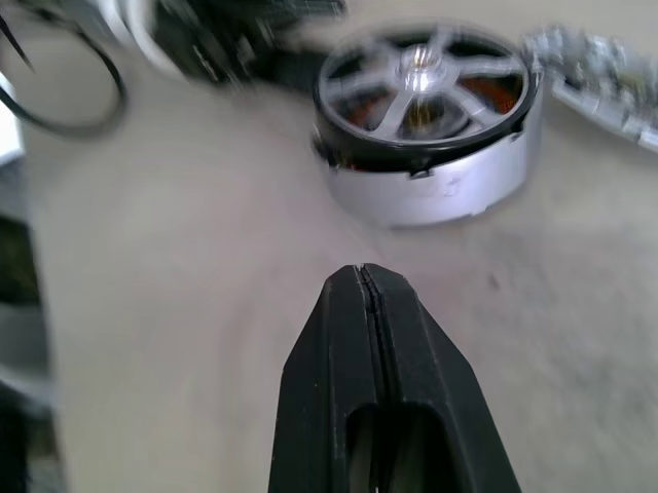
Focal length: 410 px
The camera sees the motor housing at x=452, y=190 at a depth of 15.3 centimeters.
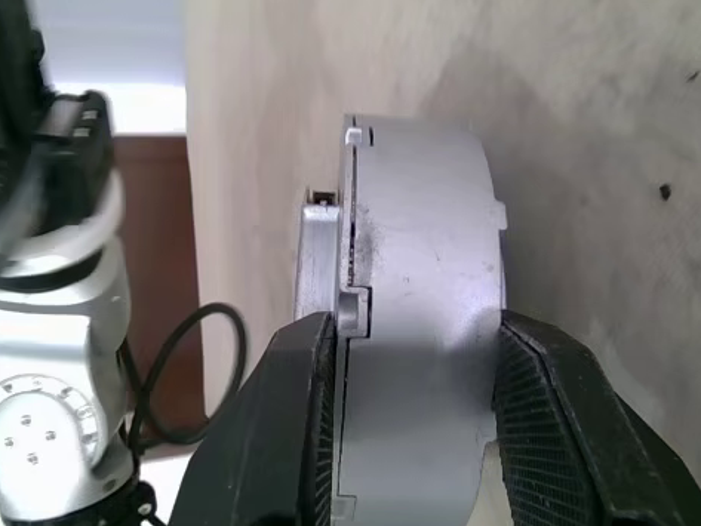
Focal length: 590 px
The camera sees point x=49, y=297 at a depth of 21.7 centimeters.
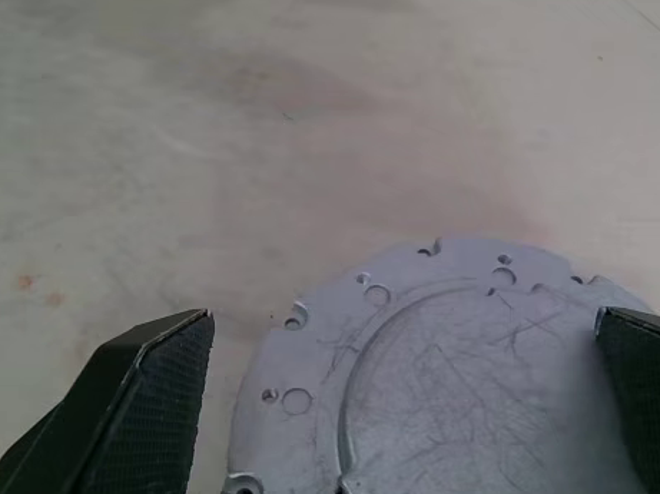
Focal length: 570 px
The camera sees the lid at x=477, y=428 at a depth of 8.7 centimeters.
